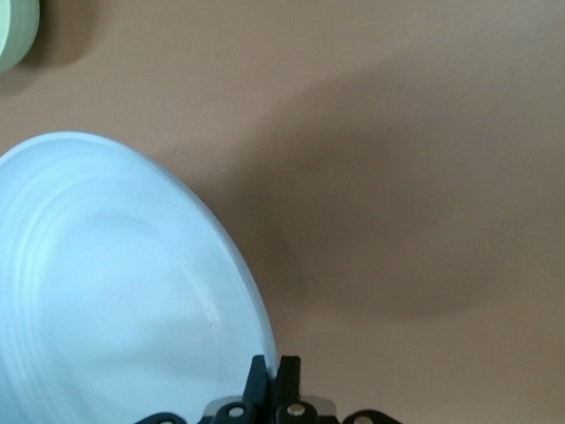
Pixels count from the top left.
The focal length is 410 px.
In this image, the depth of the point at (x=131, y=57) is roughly 13 inches.
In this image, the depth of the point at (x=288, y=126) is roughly 12 inches.
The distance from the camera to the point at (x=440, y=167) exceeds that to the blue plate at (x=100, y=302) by 3 inches.
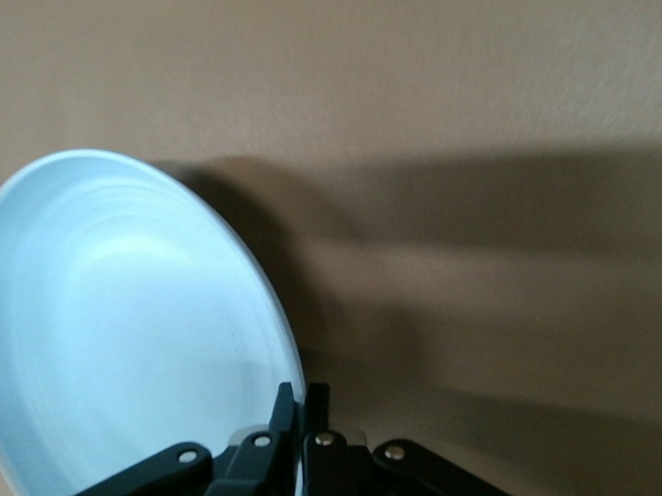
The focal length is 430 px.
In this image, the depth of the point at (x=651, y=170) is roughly 4 inches.
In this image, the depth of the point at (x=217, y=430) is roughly 8 inches.
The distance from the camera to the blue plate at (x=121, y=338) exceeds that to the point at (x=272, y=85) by 2 inches.
